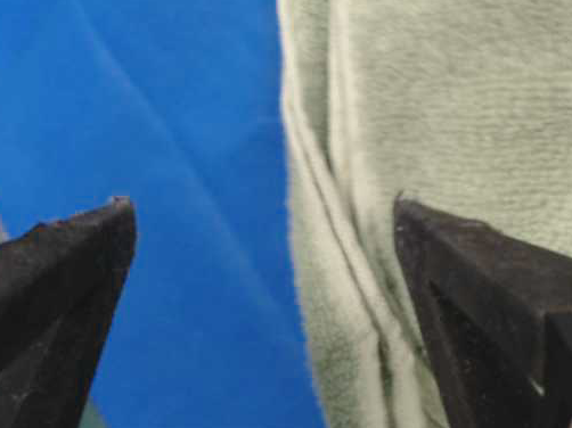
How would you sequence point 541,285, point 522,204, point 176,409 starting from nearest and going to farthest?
point 541,285 < point 522,204 < point 176,409

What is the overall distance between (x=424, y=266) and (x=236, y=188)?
10.2cm

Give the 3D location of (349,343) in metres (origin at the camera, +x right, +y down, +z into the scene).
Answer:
(0.018, 0.037, 0.212)

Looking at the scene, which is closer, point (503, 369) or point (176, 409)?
point (503, 369)

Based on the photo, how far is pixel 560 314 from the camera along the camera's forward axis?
97 millimetres

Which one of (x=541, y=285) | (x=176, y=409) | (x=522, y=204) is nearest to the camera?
(x=541, y=285)

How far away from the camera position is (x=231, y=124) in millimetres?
234

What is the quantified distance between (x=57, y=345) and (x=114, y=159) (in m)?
0.141

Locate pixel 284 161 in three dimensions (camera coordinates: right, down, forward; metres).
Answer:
(-0.001, -0.016, 0.225)

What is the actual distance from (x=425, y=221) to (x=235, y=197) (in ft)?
0.336

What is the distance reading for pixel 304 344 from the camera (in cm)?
22.7

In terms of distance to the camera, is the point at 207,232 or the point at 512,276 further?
the point at 207,232

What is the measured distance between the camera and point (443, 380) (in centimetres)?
13.7

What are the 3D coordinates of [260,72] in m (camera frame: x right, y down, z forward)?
(-0.008, -0.044, 0.226)

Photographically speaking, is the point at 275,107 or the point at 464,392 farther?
the point at 275,107

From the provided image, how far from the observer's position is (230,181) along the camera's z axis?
237 millimetres

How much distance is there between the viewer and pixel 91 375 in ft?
0.451

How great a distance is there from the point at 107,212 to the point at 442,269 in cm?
6.6

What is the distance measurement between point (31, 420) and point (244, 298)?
0.122m

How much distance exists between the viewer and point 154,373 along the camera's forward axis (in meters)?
0.266

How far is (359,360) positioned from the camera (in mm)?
212

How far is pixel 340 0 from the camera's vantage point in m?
0.206

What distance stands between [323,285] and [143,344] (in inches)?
3.42
